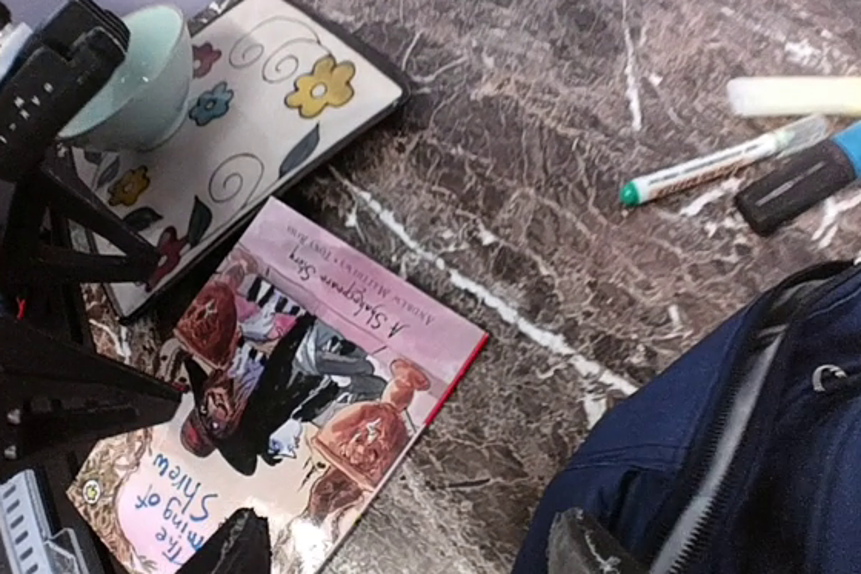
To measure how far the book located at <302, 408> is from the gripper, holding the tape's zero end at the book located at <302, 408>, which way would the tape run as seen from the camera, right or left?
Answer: right
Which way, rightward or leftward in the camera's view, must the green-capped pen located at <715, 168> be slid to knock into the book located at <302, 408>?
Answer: leftward
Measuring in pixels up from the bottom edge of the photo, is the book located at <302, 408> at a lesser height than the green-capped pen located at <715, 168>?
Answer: yes
